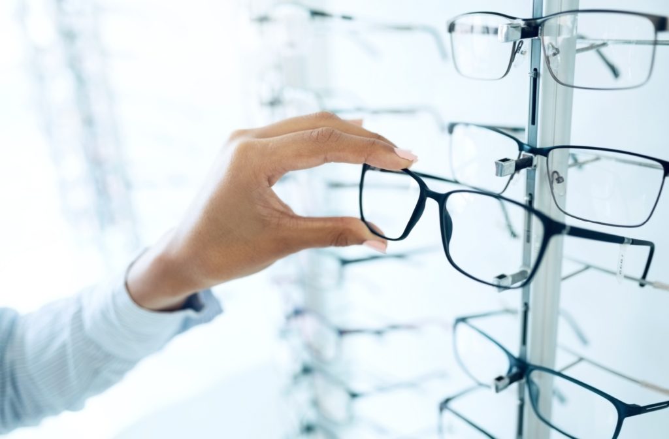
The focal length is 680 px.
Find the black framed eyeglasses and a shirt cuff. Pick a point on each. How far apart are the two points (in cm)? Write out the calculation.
Black framed eyeglasses: at (467, 224), depth ≈ 41.5 cm
Shirt cuff: at (138, 321), depth ≈ 54.6 cm
Gap in the image plane ≈ 25.1 cm
Depth gap = 54.6 - 41.5 = 13.1 cm
Straight-line distance = sqrt(gap in the image plane^2 + depth gap^2) = sqrt(25.1^2 + 13.1^2) = 28.3 cm
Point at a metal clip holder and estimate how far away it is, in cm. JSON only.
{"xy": [513, 164], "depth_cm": 38.0}
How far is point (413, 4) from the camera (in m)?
0.61
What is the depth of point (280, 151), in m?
0.42
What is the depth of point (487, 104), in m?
0.55
